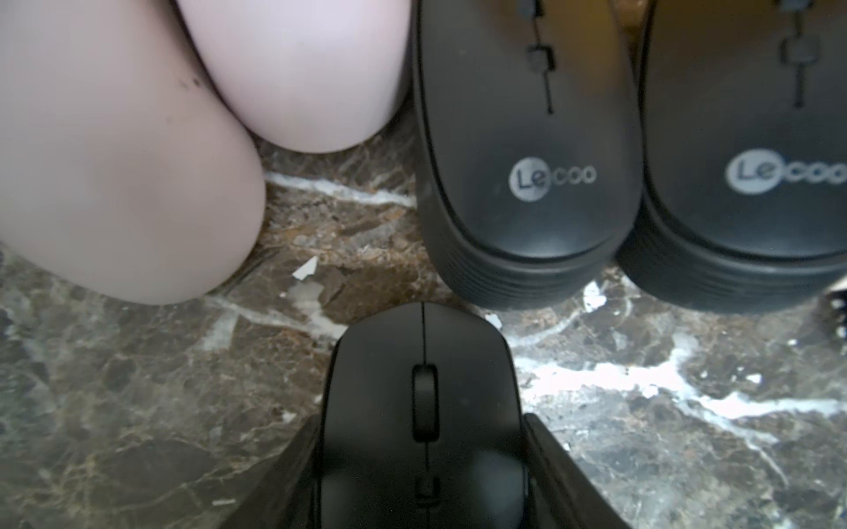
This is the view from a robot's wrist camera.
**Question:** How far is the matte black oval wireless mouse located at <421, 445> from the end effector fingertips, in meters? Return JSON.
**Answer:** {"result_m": 0.019}

